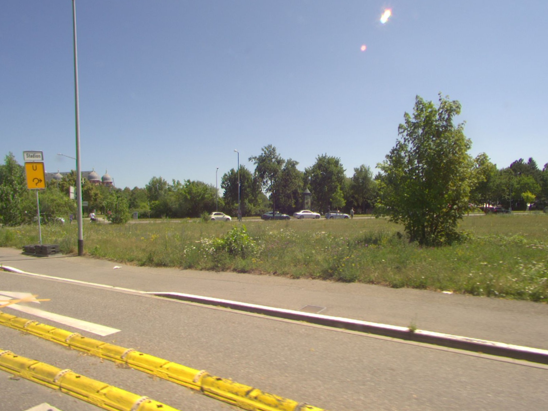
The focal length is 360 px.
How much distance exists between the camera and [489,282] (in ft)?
19.9

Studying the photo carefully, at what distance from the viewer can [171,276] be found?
8351mm

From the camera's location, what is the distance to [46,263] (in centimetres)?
1069

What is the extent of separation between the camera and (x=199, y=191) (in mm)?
73938

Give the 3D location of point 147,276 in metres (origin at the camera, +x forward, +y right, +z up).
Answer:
(8.39, -2.97, -1.62)

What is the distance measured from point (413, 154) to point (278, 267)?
7.65 meters

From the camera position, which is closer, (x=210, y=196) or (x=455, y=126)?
(x=455, y=126)

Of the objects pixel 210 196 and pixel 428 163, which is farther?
pixel 210 196

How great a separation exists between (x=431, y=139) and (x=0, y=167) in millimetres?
33792

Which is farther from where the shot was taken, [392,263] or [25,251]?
[25,251]

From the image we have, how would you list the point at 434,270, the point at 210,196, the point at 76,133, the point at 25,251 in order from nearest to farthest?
the point at 434,270 → the point at 76,133 → the point at 25,251 → the point at 210,196

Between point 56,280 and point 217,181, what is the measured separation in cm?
6815

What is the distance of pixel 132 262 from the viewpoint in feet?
35.1

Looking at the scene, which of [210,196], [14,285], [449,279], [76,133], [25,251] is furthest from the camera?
[210,196]

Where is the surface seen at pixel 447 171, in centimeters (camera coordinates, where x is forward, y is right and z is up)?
(1212, 594, 114)

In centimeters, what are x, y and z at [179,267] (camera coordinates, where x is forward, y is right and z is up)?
(959, -253, -160)

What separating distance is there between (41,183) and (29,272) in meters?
4.52

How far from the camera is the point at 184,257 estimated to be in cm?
994

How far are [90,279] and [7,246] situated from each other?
970cm

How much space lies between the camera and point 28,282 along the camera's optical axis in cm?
804

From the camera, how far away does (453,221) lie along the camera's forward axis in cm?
1329

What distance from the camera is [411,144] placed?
13.2 metres

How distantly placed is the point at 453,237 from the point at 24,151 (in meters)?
15.1
